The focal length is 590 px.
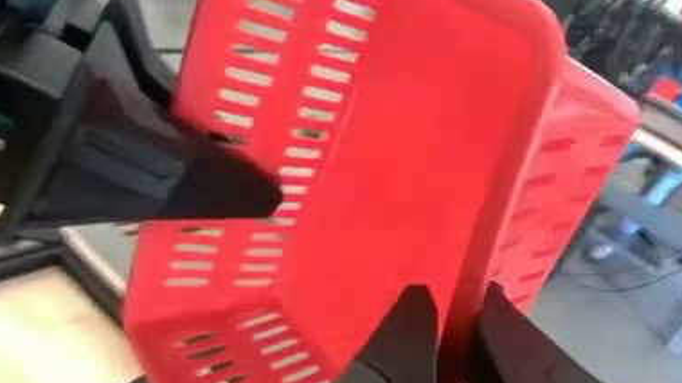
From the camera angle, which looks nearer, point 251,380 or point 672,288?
point 251,380

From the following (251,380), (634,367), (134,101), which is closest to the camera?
(134,101)

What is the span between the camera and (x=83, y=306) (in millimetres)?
618

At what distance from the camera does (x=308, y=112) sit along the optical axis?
7.81 inches

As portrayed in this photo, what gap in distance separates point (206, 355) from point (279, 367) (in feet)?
0.082

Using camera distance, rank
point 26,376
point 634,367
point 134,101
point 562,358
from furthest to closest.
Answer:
point 634,367 > point 26,376 > point 134,101 > point 562,358

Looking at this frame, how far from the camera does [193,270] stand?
20.2 centimetres

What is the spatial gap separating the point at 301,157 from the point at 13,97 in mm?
90

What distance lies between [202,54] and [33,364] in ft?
1.571

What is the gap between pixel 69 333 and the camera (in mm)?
583

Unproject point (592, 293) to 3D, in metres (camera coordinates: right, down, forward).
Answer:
(1.392, 0.566, 3.120)

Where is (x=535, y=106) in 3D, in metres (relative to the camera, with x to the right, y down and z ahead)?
(0.027, -0.012, 0.081)

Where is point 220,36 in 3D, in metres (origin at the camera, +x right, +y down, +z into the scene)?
(-0.035, -0.045, 0.173)

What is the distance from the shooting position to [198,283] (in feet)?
0.673

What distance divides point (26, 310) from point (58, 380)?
0.092 metres

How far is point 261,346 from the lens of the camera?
204 millimetres

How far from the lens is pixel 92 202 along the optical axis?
17.0cm

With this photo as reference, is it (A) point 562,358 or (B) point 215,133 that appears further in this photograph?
(B) point 215,133

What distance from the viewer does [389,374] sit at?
0.069m

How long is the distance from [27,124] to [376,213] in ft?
0.338

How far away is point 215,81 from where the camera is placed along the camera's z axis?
17.9cm

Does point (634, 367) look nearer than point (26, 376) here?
No

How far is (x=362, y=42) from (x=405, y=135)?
35 millimetres
